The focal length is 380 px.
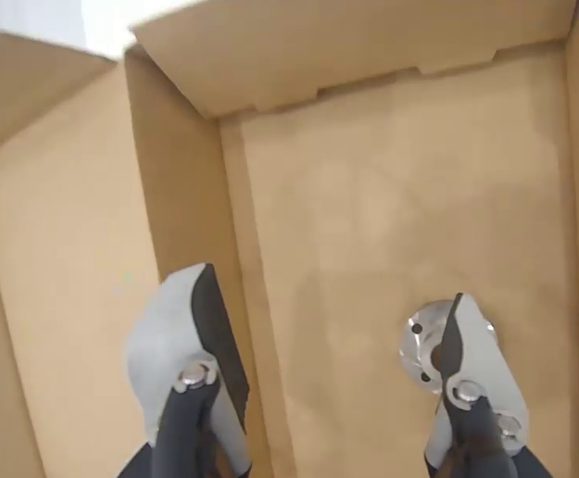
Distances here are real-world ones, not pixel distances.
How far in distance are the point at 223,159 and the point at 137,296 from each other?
106 millimetres

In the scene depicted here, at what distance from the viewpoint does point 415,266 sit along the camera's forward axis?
217 mm

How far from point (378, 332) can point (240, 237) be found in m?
0.108

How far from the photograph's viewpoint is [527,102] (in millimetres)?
196

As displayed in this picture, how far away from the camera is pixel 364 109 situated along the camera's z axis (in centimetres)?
22.7

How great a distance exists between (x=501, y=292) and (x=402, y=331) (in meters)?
0.060

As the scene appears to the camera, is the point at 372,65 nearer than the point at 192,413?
No

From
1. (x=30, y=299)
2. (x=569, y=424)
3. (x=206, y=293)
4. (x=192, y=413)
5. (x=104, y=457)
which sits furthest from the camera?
(x=30, y=299)

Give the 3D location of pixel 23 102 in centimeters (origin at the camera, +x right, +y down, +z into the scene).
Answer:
(-16.2, -8.3, 24.7)

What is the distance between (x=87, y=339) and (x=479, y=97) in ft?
0.915

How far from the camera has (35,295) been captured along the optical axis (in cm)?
27.8

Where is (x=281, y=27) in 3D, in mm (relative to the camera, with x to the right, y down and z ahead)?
(-4, -103, 200)

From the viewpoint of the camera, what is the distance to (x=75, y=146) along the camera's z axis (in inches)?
9.42

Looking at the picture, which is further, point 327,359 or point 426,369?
point 327,359

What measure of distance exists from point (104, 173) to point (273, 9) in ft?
0.408

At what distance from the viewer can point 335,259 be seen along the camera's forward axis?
0.763ft

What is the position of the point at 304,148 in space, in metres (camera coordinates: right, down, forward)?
(0.010, -0.054, 0.239)

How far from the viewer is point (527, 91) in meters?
0.196

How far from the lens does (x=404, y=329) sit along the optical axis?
0.690 ft

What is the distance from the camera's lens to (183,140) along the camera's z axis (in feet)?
0.779

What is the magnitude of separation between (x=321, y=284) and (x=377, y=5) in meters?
0.146

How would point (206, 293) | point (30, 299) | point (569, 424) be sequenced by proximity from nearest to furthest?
point (206, 293) < point (569, 424) < point (30, 299)

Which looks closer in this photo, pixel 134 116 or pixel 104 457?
pixel 134 116
